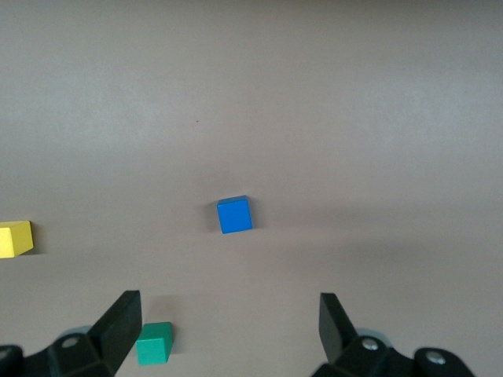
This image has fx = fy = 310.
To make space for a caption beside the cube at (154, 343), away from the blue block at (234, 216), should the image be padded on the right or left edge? left
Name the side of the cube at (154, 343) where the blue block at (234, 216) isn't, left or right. left
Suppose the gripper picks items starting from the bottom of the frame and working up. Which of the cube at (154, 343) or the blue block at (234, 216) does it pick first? the cube
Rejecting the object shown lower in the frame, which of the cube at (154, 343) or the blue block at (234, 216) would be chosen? the blue block
